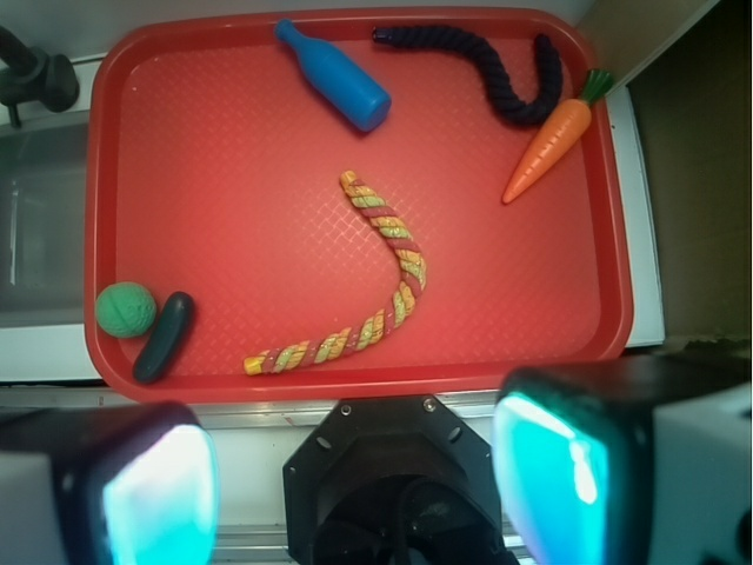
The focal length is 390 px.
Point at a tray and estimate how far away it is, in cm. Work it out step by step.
Pixel: (218, 153)
Edge pixels: (86, 216), (618, 190)
Apparent size = √((618 - 86)² + (216 - 190)²) = 533 px
Physical size ≈ 42.2 cm
Depth = focal length · physical size / apparent size = 390 · 42.2 / 533 = 30.9 cm
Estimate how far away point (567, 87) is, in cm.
31.7
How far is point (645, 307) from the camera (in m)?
0.314
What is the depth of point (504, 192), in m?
0.310
